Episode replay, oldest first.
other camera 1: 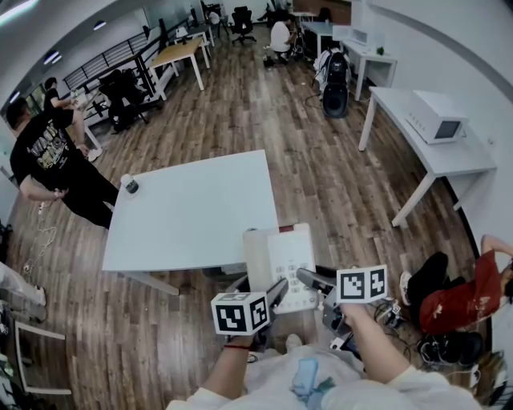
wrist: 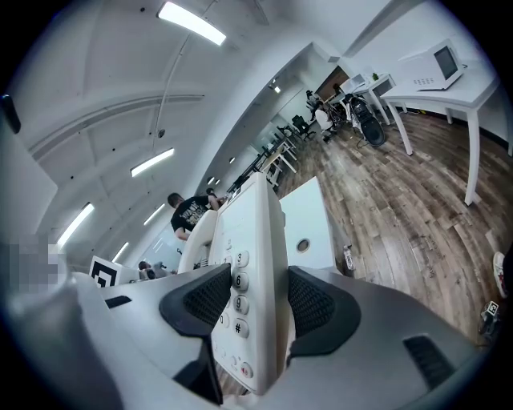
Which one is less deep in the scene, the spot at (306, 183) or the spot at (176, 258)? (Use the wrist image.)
the spot at (306, 183)
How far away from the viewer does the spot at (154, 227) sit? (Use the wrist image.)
4.17 metres
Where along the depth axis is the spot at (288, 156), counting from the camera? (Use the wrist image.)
4.90 metres
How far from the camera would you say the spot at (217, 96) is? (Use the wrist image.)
2.35 metres
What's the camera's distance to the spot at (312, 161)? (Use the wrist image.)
2.73 metres
